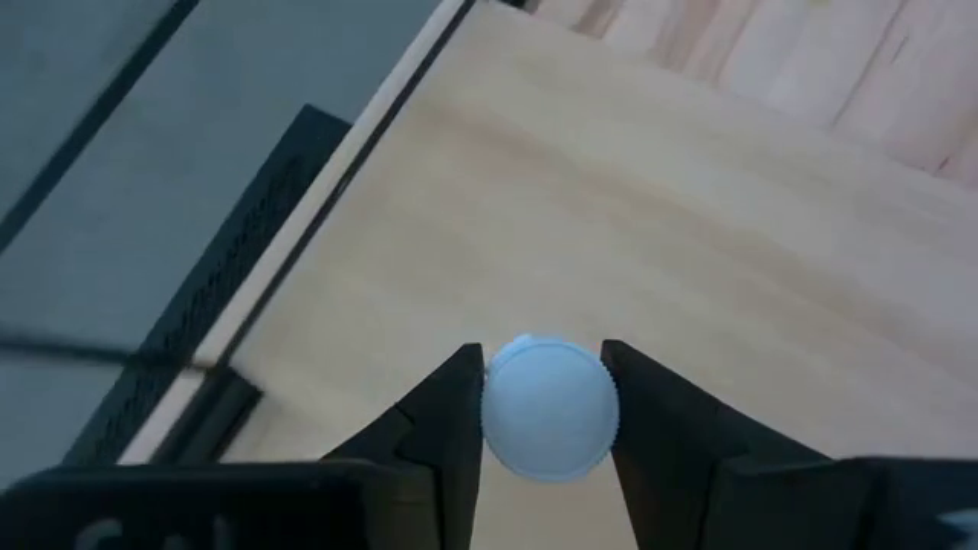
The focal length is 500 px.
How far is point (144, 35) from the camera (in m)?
1.468
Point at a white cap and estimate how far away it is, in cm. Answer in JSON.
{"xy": [547, 394], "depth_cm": 9.2}
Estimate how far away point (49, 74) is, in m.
1.481
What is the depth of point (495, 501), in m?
0.172
